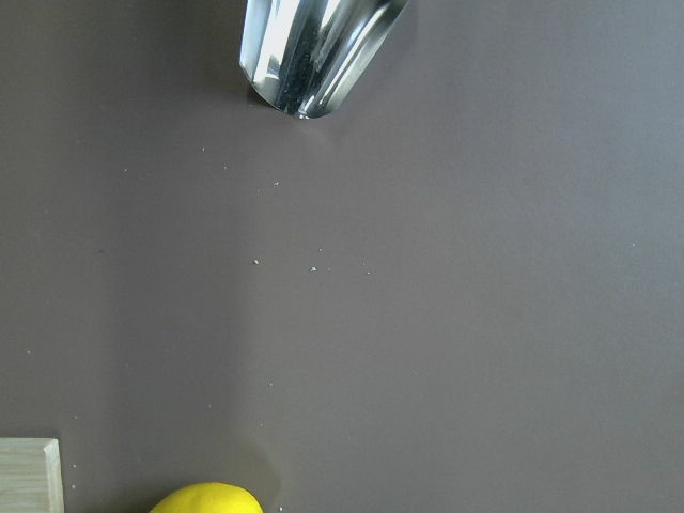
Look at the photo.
sensor-to-spot at pixel <17, 55> distance: 32.9cm
Euclidean distance the spot at pixel <305, 254> to the spot at pixel <82, 184>: 15.9cm
range to the spot at pixel <467, 292>: 34.9cm
distance from the spot at pixel <467, 292> to the spot at pixel <17, 55>: 34.6cm
the spot at pixel <211, 59> depth: 33.1cm
the spot at pixel <82, 184> camera range: 33.8cm
